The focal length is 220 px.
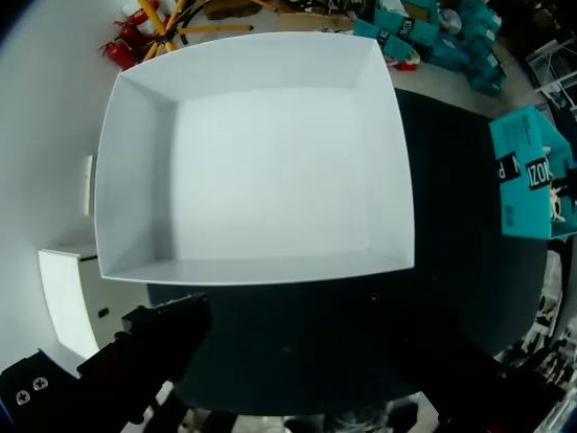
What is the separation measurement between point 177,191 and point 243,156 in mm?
129

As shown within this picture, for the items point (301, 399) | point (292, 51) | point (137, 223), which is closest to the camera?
point (292, 51)

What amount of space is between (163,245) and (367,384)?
489mm

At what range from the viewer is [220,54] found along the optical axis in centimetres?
23.6

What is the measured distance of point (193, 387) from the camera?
34.0 centimetres

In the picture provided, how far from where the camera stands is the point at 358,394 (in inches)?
13.48

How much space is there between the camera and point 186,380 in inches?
13.41

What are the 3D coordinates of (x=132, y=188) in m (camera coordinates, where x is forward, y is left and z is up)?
(0.285, 0.247, 0.045)

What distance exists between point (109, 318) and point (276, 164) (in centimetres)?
179.7

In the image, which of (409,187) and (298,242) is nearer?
(409,187)

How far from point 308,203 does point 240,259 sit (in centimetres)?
14.0

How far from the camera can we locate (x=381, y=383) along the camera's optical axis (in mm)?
343

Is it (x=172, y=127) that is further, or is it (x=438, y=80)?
(x=438, y=80)

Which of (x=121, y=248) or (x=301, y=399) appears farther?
(x=301, y=399)

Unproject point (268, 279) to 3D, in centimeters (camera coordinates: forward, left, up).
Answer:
(21.7, 2.1, -6.4)

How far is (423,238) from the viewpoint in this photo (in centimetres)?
34.7

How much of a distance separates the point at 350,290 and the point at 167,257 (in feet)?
1.049

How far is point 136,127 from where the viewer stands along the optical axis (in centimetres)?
28.1

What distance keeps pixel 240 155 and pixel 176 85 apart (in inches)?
6.80

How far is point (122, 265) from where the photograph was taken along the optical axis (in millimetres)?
253

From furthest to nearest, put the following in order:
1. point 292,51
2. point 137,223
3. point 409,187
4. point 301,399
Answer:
point 301,399
point 137,223
point 292,51
point 409,187

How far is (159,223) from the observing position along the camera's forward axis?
342 mm

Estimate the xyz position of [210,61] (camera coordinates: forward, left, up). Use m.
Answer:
(0.246, 0.112, 0.224)
